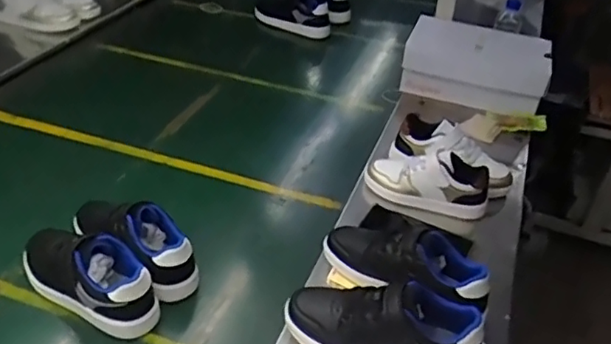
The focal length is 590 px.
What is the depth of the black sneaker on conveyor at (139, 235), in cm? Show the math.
Edges: (86, 202), (195, 290)
Actual span across the line of sight ~ 19.5 cm
Span in the image = sqrt((195 - 86)**2 + (290 - 202)**2) = 140 px
Depth = focal length * actual span / span in the image = 590 * 19.5 / 140 = 82.2 cm
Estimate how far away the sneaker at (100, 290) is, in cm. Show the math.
Edges: (28, 240), (160, 318)
Actual span across the line of sight ~ 19.7 cm
Span in the image = sqrt((160 - 28)**2 + (318 - 240)**2) = 153 px
Depth = focal length * actual span / span in the image = 590 * 19.7 / 153 = 76.0 cm
